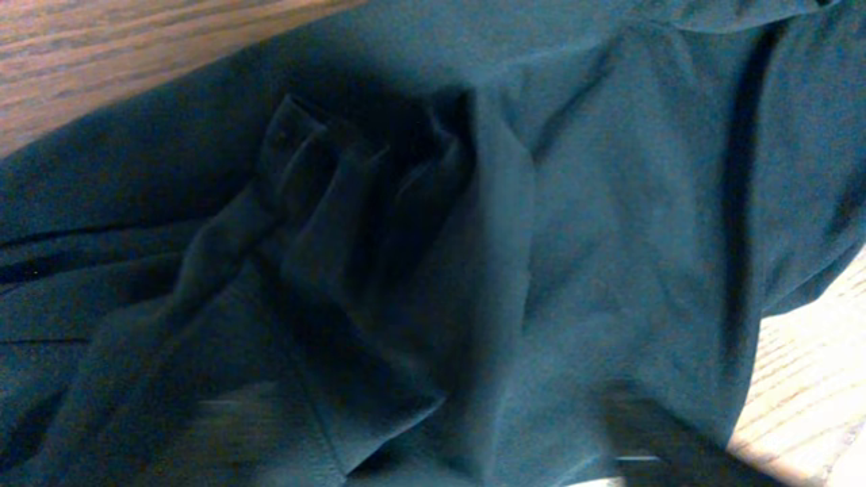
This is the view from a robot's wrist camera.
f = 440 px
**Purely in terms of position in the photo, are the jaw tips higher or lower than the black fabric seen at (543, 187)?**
lower

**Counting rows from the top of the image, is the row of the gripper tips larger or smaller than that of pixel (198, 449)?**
smaller

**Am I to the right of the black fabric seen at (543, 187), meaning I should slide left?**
no

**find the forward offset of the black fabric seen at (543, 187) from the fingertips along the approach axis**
0.097 m

